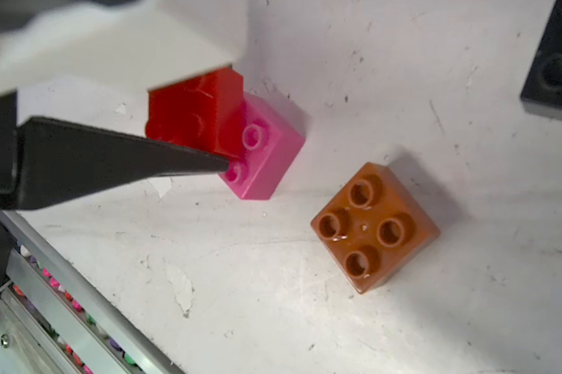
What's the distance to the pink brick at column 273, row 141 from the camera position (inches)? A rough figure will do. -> It's about 7 inches away.
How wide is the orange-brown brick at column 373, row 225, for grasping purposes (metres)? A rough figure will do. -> My estimate is 0.03 metres.
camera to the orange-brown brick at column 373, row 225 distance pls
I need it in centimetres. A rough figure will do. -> It's roughly 15 centimetres from the lens.
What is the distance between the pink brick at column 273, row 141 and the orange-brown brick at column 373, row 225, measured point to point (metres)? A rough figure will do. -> Straight line: 0.05 metres.
